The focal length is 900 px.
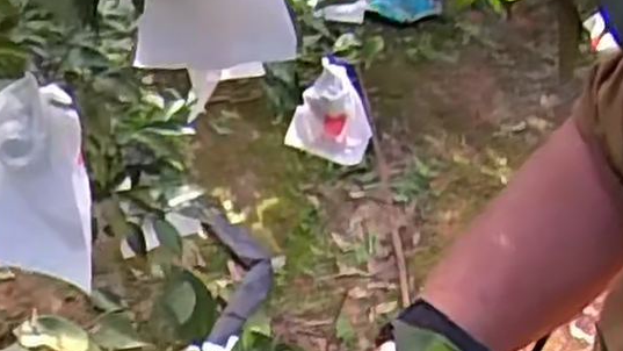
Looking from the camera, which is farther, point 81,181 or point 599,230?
point 81,181

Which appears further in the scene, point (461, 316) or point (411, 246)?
point (411, 246)

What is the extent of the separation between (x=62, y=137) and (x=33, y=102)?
35 mm

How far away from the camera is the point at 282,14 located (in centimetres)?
64.7

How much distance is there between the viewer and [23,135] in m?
0.694

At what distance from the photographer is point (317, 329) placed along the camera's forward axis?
163.6cm

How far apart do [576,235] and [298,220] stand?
55.32 inches

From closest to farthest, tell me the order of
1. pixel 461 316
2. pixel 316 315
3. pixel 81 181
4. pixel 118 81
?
pixel 461 316, pixel 81 181, pixel 118 81, pixel 316 315

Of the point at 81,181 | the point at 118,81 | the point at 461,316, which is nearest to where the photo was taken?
the point at 461,316

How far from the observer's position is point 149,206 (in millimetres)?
1312

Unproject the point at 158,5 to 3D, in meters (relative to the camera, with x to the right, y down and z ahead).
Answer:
(-0.111, -0.123, 0.657)

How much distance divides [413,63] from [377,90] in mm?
187

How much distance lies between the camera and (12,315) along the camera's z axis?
1.604 m

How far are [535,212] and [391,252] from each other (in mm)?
1341

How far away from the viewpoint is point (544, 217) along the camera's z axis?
45.7 cm

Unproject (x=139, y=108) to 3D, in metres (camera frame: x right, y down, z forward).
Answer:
(-0.253, -0.098, 1.326)

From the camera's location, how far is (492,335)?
0.448 meters

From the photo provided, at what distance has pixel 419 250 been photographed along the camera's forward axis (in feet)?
5.797

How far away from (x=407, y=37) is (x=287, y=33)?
1676 mm

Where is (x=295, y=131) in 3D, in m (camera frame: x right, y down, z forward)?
(-0.026, -0.068, 1.416)

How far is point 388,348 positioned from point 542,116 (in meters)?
1.665

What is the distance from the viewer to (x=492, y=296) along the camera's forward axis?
0.450 metres

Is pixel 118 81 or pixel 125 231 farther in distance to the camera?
pixel 125 231
